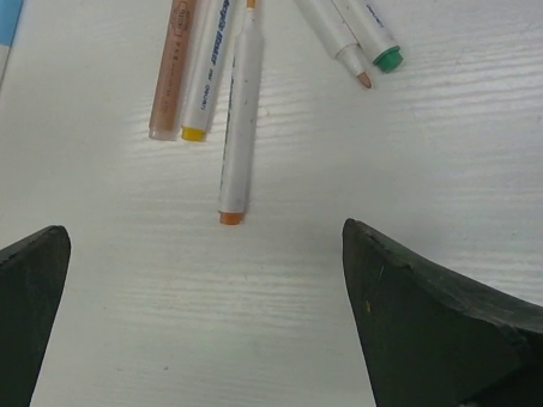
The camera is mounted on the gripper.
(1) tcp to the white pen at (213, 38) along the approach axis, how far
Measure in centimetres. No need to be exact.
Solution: 12 centimetres
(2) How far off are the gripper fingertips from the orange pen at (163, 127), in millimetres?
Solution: 106 millimetres
